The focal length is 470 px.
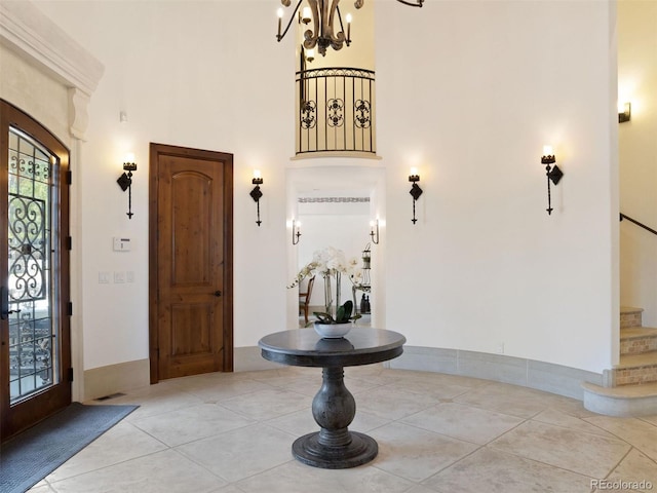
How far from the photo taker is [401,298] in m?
5.84

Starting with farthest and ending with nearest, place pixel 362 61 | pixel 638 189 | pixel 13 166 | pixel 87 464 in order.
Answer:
1. pixel 362 61
2. pixel 638 189
3. pixel 13 166
4. pixel 87 464

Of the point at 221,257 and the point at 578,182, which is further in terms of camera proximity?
the point at 221,257

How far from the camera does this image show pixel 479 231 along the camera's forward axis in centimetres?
533

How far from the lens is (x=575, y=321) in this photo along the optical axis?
4.49 meters

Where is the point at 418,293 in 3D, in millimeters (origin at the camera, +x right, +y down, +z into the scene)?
(1104, 574, 5750)

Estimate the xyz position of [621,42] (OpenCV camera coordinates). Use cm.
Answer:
(343, -238, 547)

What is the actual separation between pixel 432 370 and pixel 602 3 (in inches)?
163

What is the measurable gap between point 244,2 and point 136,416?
190 inches

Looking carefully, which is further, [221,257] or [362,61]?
[362,61]

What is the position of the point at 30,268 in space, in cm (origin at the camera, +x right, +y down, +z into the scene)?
(-245, 18, 385)

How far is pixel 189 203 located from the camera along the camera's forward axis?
17.9ft

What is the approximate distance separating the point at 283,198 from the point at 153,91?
1922 mm

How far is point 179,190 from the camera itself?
17.7 ft

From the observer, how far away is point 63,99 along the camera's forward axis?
4.26 metres

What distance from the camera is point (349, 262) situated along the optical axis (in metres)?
3.48

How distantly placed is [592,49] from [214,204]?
13.9ft

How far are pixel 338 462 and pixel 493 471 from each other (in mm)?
970

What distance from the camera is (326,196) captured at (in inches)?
433

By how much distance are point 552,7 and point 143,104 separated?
436 centimetres

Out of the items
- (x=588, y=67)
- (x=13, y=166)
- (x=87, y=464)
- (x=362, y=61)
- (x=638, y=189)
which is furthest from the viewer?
(x=362, y=61)

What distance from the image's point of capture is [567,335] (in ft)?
15.0
